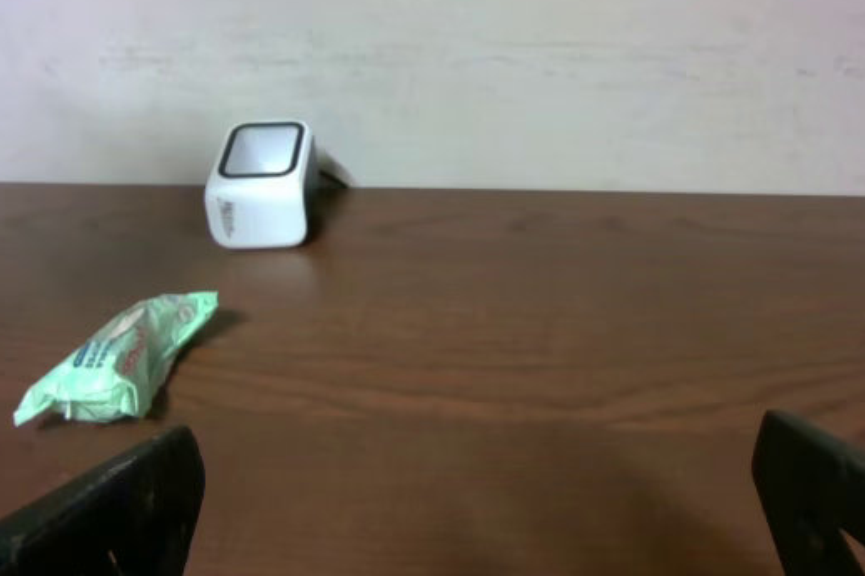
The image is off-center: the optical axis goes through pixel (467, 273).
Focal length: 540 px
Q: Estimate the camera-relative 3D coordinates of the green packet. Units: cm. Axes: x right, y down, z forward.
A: (-20.8, 6.6, 30.3)
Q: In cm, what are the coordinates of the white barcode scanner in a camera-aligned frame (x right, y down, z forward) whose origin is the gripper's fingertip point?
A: (-17.8, -11.5, 37.7)
